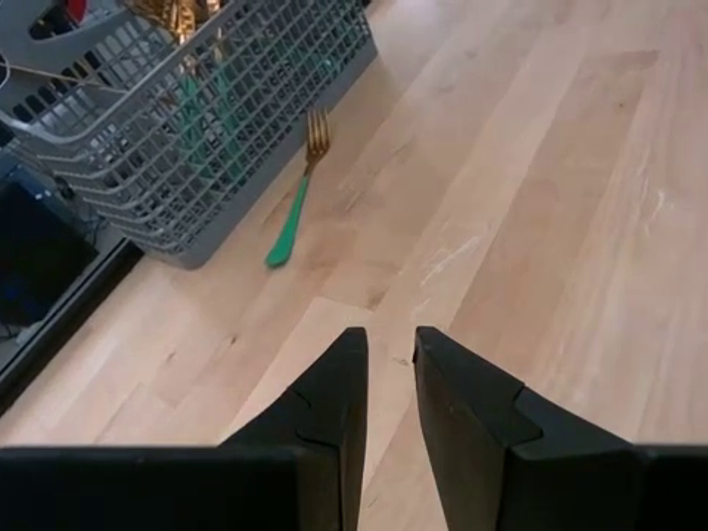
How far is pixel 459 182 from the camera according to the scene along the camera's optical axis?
325 millimetres

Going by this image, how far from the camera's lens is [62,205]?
2.391m

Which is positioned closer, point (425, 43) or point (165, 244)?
point (165, 244)

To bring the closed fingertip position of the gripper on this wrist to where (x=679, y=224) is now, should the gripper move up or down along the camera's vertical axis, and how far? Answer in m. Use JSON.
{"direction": "up", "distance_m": 0.041}

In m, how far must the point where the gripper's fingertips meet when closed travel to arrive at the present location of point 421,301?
0.164

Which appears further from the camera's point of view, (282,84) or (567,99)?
(282,84)

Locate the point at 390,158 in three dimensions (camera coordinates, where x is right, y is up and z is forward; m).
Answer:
(0.028, 0.083, 0.375)

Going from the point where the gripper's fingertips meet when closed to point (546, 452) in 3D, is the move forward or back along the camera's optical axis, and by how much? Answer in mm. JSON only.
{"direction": "back", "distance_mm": 53}

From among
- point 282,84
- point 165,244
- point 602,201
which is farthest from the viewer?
point 282,84

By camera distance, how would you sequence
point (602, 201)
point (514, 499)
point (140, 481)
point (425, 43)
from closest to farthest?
point (140, 481), point (514, 499), point (602, 201), point (425, 43)

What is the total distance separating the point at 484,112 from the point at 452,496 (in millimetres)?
337

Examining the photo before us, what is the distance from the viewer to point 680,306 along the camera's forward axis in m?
0.215

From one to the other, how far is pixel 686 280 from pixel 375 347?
152 mm

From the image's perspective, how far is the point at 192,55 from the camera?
1.108 feet

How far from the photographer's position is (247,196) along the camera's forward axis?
0.403 meters

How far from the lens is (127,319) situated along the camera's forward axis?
14.78 inches

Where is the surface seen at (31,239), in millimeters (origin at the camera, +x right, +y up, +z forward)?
(-1425, 114, 2060)

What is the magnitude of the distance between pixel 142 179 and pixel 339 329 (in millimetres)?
177

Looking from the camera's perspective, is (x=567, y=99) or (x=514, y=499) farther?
(x=567, y=99)

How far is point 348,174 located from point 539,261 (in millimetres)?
175

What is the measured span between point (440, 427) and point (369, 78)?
17.51 inches

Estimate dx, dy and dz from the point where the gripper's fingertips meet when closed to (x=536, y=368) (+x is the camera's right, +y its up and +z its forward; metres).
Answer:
(0.076, -0.027, 0.111)

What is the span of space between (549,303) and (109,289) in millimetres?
357

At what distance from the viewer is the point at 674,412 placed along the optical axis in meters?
0.189

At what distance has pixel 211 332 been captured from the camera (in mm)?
322

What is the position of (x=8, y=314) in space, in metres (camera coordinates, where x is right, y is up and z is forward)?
(-1.505, -0.215, 2.019)

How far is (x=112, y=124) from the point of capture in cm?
30.4
